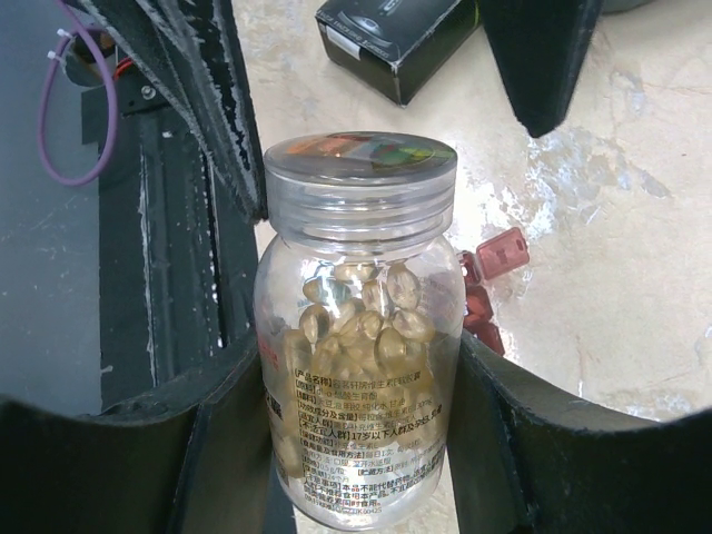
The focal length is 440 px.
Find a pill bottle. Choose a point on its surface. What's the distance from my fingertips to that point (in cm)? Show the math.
Where the fingertips would meet: at (360, 326), depth ~ 14.9 cm
Pill bottle: at (359, 286), depth ~ 9.1 cm
Forward = object depth - fingertip depth = 9.1 - 14.9 = -5.8 cm
Right of the fingertips ~ 0.0 cm
Down from the fingertips ~ -1.5 cm
Distance = sqrt(forward**2 + right**2 + down**2) = sqrt((-5.8)**2 + 0.0**2 + (-1.5)**2) = 6.0 cm
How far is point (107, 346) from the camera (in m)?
0.38
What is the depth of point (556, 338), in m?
0.33
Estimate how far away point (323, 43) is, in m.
0.40
